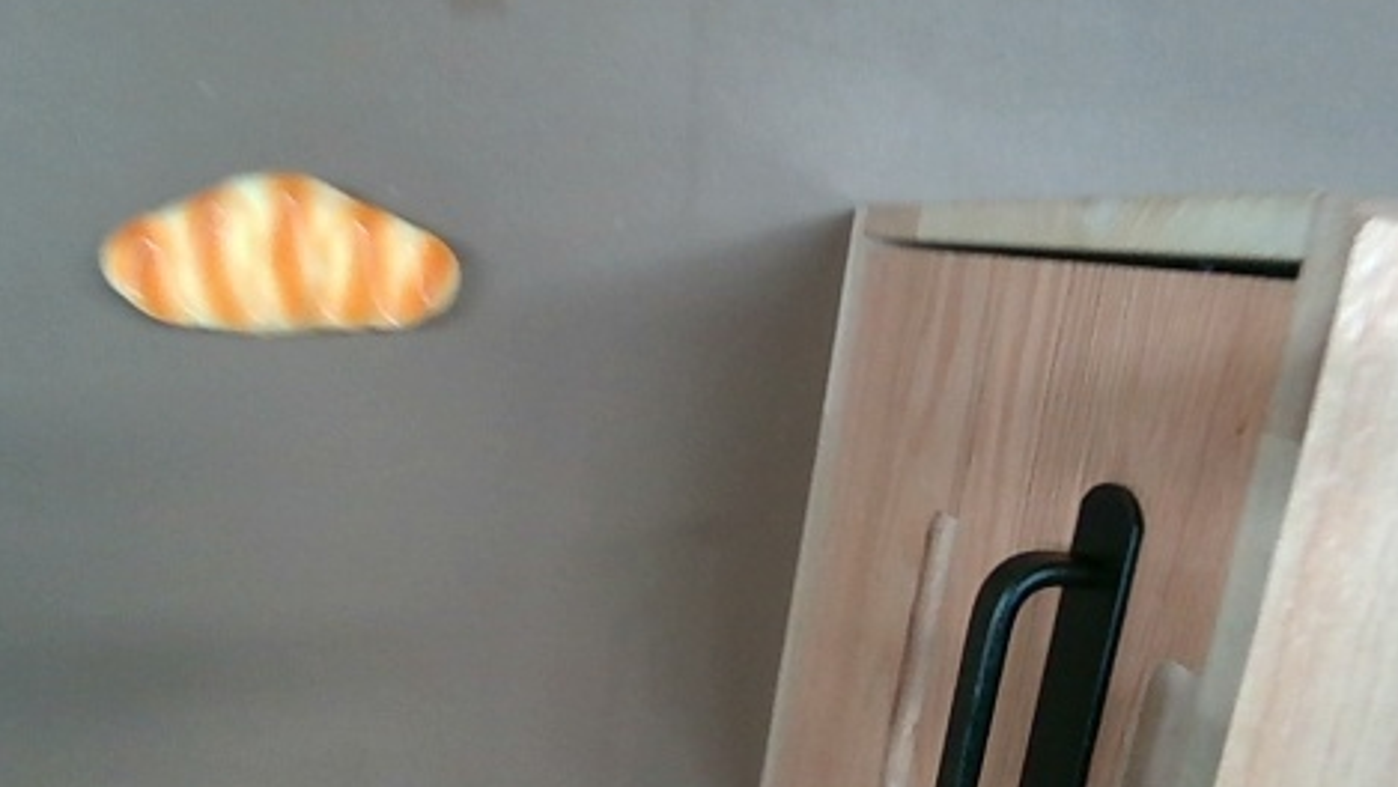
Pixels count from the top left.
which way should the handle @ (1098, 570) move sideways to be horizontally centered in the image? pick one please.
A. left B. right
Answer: A
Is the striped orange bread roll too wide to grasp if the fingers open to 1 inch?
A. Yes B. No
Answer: A
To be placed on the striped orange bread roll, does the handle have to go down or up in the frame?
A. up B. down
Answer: A
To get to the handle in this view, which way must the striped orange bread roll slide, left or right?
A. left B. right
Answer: B
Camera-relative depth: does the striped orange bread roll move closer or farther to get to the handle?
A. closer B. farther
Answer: A
